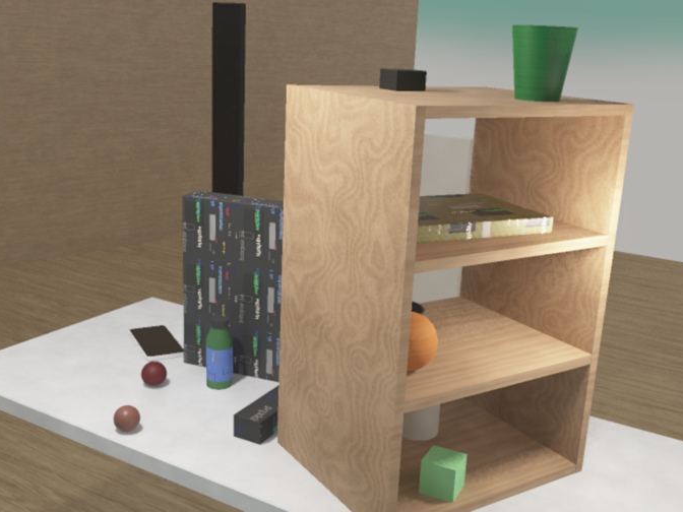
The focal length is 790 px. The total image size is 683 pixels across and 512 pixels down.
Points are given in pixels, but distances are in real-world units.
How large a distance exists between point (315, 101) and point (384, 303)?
26.9 cm

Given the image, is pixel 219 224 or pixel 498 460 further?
pixel 219 224

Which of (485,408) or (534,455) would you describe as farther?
(485,408)

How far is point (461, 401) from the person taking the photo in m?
1.302

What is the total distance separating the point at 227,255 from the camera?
134.9 cm

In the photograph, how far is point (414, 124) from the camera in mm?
817

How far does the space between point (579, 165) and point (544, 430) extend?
39.4 centimetres

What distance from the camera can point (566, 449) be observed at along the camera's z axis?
113.4 centimetres

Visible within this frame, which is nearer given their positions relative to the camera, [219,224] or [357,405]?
[357,405]

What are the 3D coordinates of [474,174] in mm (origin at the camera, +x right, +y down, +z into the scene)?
(207, -128, 1237)

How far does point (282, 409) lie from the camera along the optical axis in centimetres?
114.7

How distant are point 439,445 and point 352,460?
8.24 inches

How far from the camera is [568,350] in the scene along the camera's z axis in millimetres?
1086

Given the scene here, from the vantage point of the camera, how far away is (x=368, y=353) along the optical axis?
3.074 ft

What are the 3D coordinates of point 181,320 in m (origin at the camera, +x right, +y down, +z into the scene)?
(-0.331, 0.133, 1.643)

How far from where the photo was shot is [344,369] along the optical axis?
0.988m

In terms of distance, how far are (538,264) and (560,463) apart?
0.284 meters

